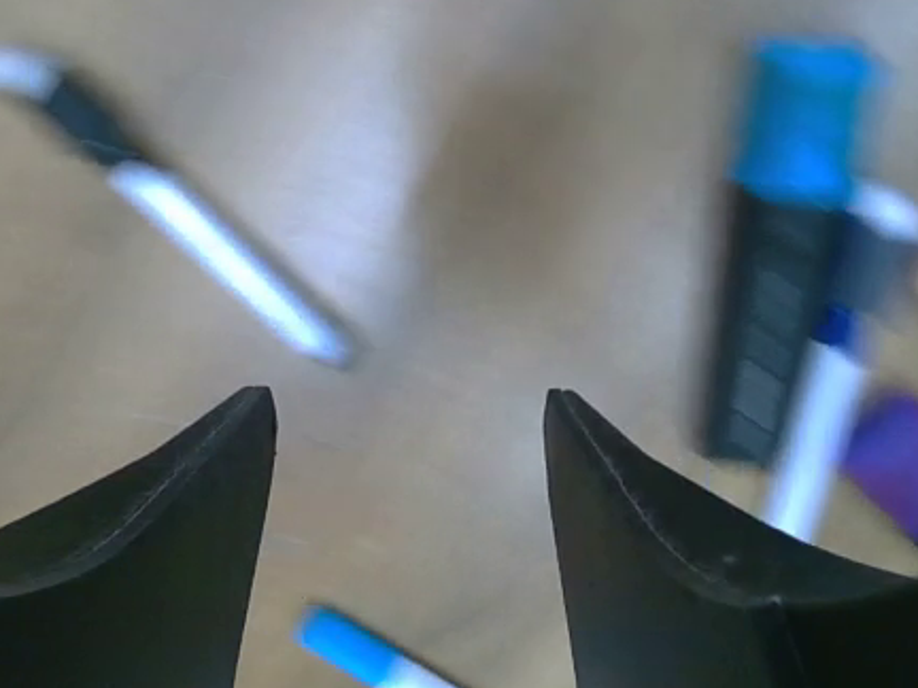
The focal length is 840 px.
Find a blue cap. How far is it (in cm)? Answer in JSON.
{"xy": [812, 88], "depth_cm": 17.8}
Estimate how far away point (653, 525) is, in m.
0.09
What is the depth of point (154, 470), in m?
0.10
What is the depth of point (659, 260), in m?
0.21
